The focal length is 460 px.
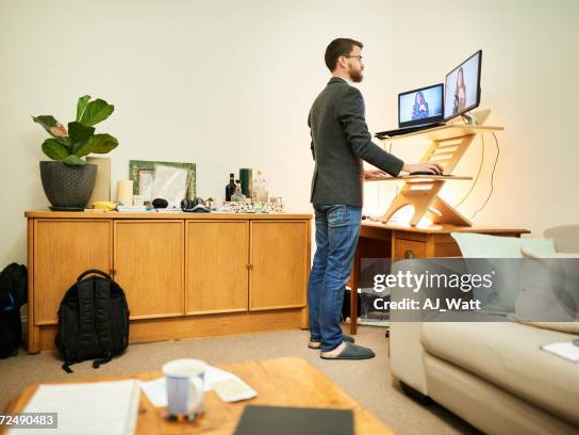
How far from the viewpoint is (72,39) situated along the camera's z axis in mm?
3002

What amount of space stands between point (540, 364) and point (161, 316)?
2.06 meters

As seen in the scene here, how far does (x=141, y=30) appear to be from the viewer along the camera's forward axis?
3.15 metres

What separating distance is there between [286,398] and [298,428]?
155 mm

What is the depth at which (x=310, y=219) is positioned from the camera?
3.05m

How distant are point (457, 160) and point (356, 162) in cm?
62

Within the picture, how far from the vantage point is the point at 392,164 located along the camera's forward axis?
233cm

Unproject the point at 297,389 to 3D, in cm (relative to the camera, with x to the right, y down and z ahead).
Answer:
(2, 42, 111)

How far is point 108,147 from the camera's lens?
2707 mm

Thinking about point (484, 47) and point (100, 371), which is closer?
point (100, 371)

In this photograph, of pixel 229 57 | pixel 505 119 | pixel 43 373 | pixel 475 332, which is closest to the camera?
pixel 475 332

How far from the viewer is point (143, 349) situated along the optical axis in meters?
2.61

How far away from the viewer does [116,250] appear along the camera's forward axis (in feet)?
8.66

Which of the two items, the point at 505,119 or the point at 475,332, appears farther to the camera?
the point at 505,119

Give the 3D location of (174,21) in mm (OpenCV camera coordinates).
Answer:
(-806, -1365, 3213)

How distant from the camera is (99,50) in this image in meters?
3.06

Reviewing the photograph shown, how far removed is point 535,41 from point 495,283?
1.54 m

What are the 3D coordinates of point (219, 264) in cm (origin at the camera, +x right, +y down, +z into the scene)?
(-43, 30, 286)

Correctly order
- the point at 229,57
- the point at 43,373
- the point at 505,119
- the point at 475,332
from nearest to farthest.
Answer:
the point at 475,332 < the point at 43,373 < the point at 505,119 < the point at 229,57

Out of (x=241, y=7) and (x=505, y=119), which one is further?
(x=241, y=7)

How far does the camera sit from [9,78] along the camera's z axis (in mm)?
2880

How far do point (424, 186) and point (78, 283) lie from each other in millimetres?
2016

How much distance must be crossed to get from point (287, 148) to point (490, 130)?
153cm
